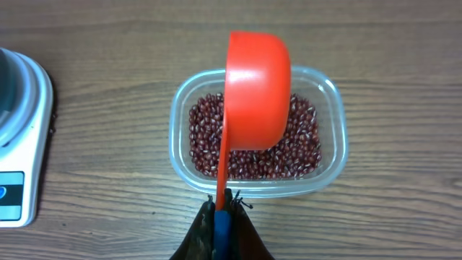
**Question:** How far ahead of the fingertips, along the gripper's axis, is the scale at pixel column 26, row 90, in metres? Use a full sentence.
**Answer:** Depth-wise, along the approach, the scale at pixel column 26, row 90 lies in front of the fingers by 0.199 metres.

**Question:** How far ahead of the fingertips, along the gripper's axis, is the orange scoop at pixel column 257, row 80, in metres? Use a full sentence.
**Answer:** Depth-wise, along the approach, the orange scoop at pixel column 257, row 80 lies in front of the fingers by 0.027 metres.

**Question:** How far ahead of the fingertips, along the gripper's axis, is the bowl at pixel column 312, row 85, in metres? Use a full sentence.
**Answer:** Depth-wise, along the approach, the bowl at pixel column 312, row 85 lies in front of the fingers by 0.155 metres.

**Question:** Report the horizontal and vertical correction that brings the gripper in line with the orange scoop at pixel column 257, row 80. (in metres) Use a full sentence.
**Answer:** To face the orange scoop at pixel column 257, row 80 head-on, the hand should translate 0.012 metres right and 0.048 metres up.

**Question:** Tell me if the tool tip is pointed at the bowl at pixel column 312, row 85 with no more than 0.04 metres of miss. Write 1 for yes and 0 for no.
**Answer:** 0

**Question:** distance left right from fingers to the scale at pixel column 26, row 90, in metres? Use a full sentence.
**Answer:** With respect to the gripper tips, the lateral displacement of the scale at pixel column 26, row 90 is 0.244 metres left.

